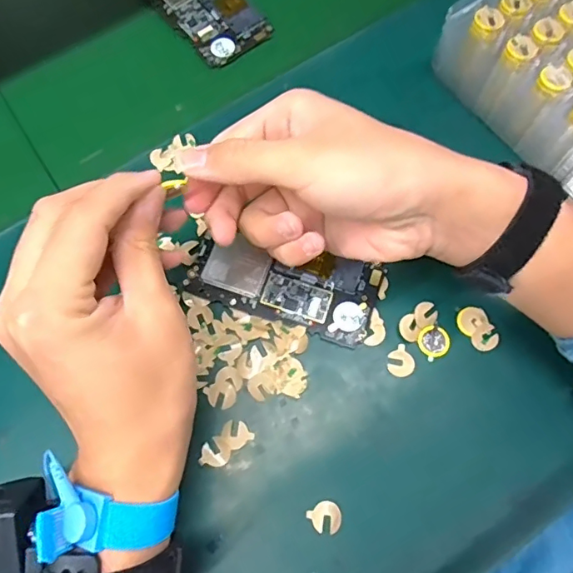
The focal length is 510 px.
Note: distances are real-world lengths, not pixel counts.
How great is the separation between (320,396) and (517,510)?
13.3 centimetres

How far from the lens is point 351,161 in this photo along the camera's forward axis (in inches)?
9.44

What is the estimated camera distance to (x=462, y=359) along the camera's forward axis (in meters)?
0.33

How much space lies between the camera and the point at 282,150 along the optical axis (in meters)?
0.24

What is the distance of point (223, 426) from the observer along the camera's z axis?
1.047 feet

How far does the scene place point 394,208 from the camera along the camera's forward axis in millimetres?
244

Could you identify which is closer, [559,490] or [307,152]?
[307,152]

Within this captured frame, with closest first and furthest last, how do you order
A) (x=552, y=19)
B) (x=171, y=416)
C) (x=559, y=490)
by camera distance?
1. (x=171, y=416)
2. (x=559, y=490)
3. (x=552, y=19)

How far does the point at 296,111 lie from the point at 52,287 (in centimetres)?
14.8

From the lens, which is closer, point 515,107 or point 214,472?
point 214,472

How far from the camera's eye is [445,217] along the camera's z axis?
25.2 centimetres

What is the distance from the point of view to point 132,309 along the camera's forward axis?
0.23 meters

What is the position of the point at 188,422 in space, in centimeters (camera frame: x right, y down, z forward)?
(-4.7, 6.5, 24.6)

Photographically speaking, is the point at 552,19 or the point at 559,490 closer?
the point at 559,490

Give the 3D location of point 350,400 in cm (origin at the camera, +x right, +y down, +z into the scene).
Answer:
(4.0, 7.2, 32.5)

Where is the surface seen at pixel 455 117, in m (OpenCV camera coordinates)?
(0.128, -0.128, 0.388)

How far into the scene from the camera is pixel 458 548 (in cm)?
29.6

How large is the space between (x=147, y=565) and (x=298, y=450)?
0.373 feet

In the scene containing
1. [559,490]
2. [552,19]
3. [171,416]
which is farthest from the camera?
[552,19]

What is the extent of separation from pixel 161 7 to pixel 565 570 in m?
0.59

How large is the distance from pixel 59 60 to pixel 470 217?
377mm

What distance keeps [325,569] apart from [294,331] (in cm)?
14.1

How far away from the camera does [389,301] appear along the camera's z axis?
0.34 meters
